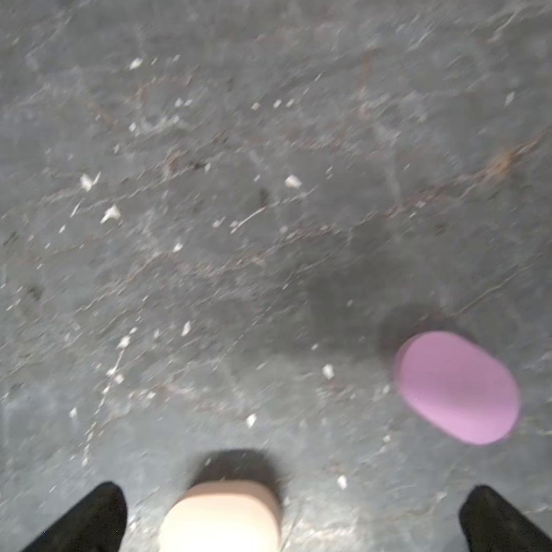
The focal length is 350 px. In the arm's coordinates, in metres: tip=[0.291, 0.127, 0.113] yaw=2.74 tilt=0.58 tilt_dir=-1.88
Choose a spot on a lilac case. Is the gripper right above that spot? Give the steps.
Lilac case: pixel (457, 387)
Spot straight below the gripper: (305, 419)
Offset right in the image ≈ 0.076 m
Offset up in the image ≈ 0.019 m
Image right, in the arm's axes = (cos(yaw), sin(yaw)) = (cos(2.74), sin(2.74)) = (-0.920, 0.391)
Image up, in the arm's axes = (-sin(yaw), cos(yaw)) = (-0.391, -0.920)
Move = offset right × image right + offset up × image up = 0.076 × (-0.920, 0.391) + 0.019 × (-0.391, -0.920) = (-0.077, 0.012) m
Goal = tip + move = (0.291, 0.127) + (-0.077, 0.012) = (0.214, 0.139) m
Length of the move = √((-0.077)² + 0.012²) = 0.078 m
Lined up (within 0.02 m)? 0.078 ≥ 0.02, so no
